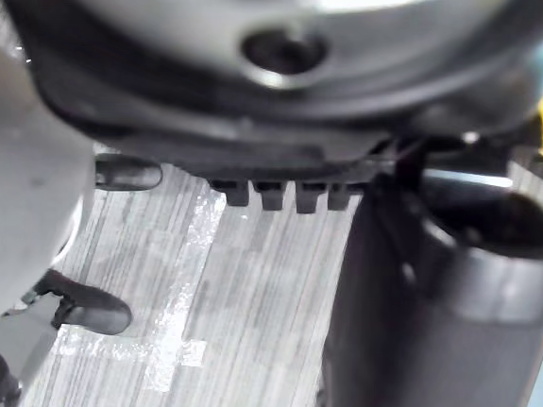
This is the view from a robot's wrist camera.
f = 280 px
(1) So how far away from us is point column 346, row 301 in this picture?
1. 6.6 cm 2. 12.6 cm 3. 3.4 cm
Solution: 1
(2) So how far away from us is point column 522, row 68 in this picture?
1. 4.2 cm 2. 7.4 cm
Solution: 1
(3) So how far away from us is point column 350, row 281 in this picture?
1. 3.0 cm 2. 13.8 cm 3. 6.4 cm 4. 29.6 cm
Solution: 3
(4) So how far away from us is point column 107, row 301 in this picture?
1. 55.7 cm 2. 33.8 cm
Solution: 1
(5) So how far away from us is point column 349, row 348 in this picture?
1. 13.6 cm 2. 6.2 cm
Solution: 2
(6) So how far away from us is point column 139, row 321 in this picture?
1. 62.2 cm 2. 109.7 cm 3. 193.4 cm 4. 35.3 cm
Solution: 1
